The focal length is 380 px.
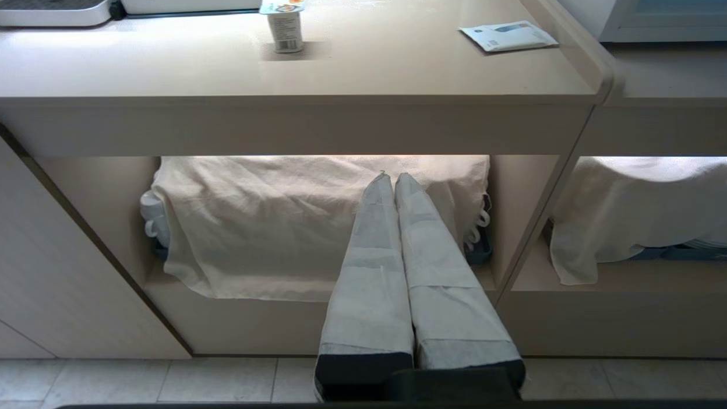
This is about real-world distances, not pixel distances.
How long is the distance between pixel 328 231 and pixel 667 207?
703 millimetres

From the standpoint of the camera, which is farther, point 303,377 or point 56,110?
point 303,377

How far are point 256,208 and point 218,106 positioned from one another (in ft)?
1.146

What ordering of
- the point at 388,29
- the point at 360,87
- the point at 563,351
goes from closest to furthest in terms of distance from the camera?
1. the point at 360,87
2. the point at 388,29
3. the point at 563,351

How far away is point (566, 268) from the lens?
86.9 cm

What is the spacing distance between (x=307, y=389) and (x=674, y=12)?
1.131m

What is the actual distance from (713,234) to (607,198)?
0.931 feet

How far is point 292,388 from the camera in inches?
42.37

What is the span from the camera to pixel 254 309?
904 millimetres

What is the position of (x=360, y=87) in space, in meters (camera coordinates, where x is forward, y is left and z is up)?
(0.492, 0.003, 0.152)

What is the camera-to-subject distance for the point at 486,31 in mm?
602

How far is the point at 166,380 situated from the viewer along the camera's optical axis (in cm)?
109.1

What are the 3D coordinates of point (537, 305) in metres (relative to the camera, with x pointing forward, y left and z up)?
(0.887, -0.410, -0.236)

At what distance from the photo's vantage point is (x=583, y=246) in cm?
83.5

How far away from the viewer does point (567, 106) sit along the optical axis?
49.6cm

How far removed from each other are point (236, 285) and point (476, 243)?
55.2cm

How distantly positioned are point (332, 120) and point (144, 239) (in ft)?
1.942

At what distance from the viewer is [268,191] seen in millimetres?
811

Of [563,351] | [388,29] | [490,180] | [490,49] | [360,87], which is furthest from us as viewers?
[563,351]

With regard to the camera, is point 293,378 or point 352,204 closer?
point 352,204

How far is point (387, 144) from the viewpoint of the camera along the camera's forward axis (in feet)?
1.762

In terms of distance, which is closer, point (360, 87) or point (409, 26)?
point (360, 87)

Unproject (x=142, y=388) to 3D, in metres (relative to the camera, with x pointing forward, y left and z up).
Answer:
(1.078, 0.637, -0.530)
